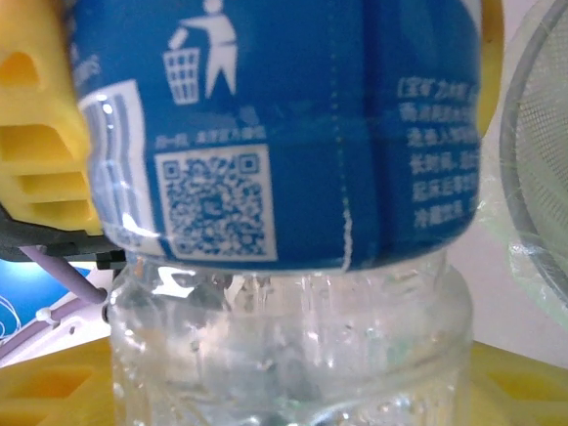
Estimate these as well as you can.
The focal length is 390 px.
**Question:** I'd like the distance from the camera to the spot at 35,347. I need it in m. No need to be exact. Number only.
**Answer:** 0.27

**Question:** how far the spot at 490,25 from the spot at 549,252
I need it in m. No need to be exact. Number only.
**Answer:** 0.14

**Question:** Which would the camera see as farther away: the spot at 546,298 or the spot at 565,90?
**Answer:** spot at 565,90

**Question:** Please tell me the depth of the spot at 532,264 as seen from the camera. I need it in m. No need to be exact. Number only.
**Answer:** 0.17

